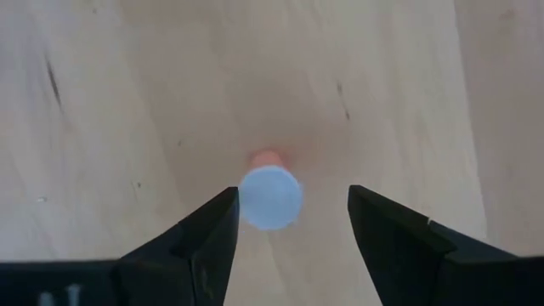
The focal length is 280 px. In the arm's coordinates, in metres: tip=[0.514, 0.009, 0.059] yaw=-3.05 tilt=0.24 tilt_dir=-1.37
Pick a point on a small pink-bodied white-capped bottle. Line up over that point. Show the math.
Small pink-bodied white-capped bottle: pixel (271, 195)
Spot straight below the gripper: (297, 192)
Offset right in the picture ≈ -0.011 m
Offset up in the picture ≈ -0.002 m
Picture right, in the arm's axes = (cos(yaw), sin(yaw)) = (cos(-3.05), sin(-3.05)) = (-0.996, -0.091)
Picture up, in the arm's axes = (-sin(yaw), cos(yaw)) = (0.091, -0.996)
Move = offset right × picture right + offset up × picture up = -0.011 × (-0.996, -0.091) + (-0.002) × (0.091, -0.996) = (0.011, 0.003) m
New position = tip + move = (0.514, 0.009) + (0.011, 0.003) = (0.525, 0.012) m
Length of the move = √(0.011² + 0.003²) = 0.011 m
Lined up already (within 0.02 m)? 0.011 < 0.02, so yes
